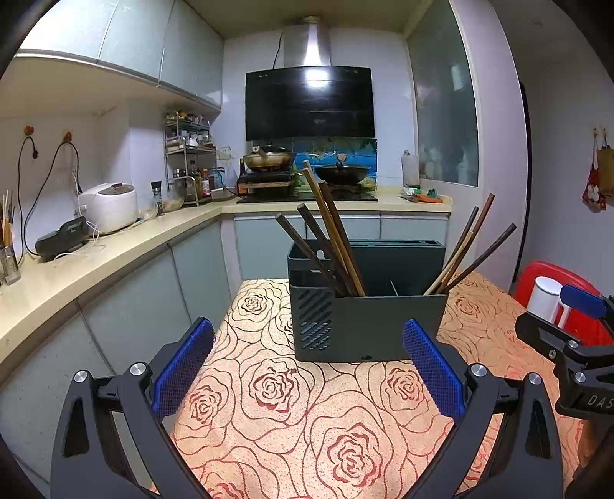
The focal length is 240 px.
(1) At what distance from the camera does the spot at pixel (388, 133) appear? Reply in plain English.
Solution: 143.5cm from the camera.
(2) Give the pixel coordinates of the rose-patterned cloth.
Solution: (276, 388)
(3) Distance of the spot at pixel (330, 185) from the lens? Reply in plain English.
Solution: I'd estimate 133.3cm.
